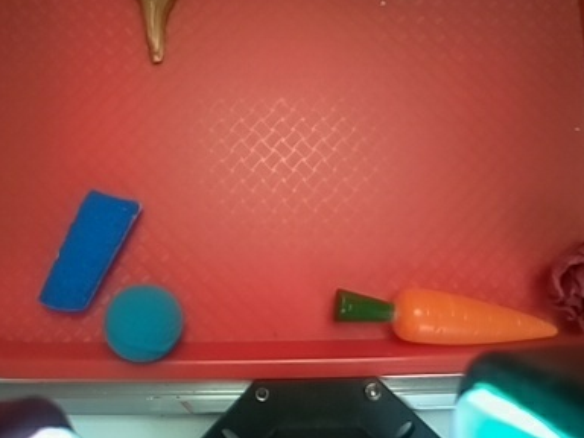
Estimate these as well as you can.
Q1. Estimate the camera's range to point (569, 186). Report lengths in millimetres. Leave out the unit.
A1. 294

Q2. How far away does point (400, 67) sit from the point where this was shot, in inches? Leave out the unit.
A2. 11.7

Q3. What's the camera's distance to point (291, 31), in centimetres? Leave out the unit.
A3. 29.5

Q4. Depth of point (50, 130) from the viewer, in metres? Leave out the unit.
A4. 0.281

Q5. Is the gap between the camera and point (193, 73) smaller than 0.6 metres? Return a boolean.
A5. true

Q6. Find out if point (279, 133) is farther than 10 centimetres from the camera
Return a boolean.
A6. true

